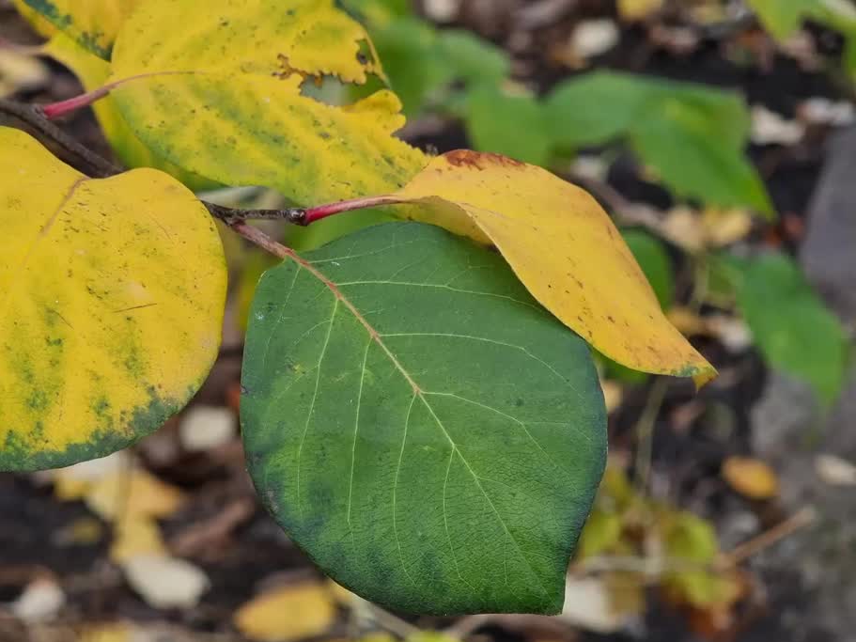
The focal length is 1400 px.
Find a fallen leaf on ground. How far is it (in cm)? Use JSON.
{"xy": [287, 613], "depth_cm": 55.8}
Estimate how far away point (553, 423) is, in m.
0.175
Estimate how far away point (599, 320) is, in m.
0.180
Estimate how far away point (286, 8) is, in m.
0.213
